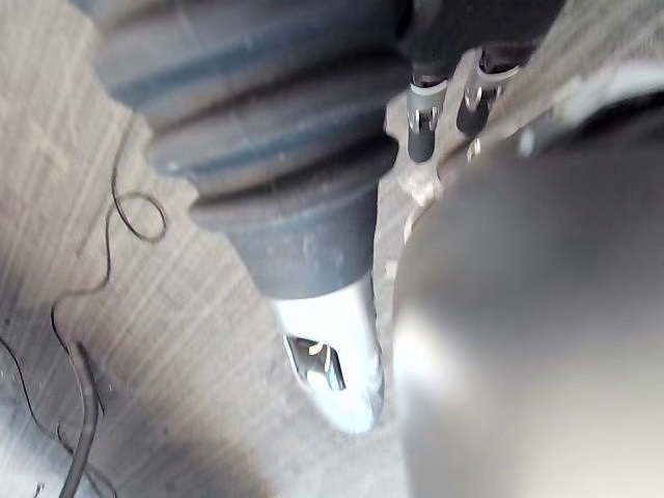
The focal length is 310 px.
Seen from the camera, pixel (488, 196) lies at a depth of 8.8 centimetres.
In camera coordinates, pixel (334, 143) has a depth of 5.0 centimetres.
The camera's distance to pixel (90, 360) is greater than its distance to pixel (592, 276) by 90.7 centimetres.
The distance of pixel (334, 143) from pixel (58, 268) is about 109.8 centimetres.
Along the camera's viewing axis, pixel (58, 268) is 86.5 centimetres out.
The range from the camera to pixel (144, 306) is 81.8 centimetres.
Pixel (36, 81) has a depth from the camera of 67.1 centimetres.
